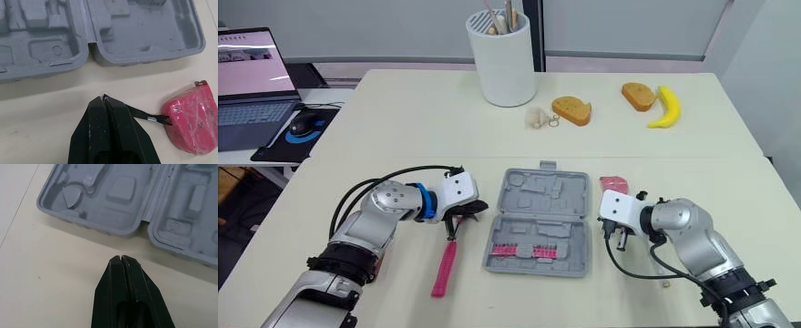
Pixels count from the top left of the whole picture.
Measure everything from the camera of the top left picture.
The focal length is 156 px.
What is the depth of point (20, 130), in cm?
10.9
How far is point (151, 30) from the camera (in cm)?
16.0
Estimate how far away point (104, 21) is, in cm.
12.5
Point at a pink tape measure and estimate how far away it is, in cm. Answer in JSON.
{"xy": [192, 122], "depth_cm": 14.5}
